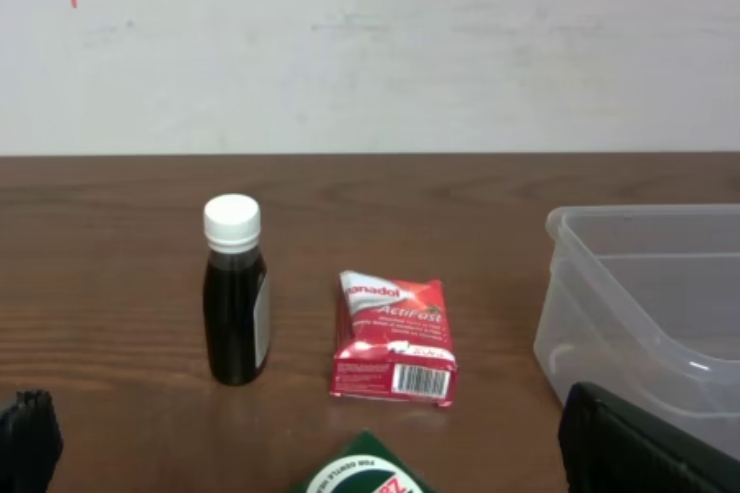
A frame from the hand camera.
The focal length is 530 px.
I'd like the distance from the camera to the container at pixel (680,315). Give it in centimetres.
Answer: It's roughly 33.1 cm from the lens.
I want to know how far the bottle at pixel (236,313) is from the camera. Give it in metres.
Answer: The depth is 0.293 m.
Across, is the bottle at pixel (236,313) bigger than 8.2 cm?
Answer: no
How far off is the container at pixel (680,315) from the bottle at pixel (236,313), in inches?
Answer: 10.9 in or so.
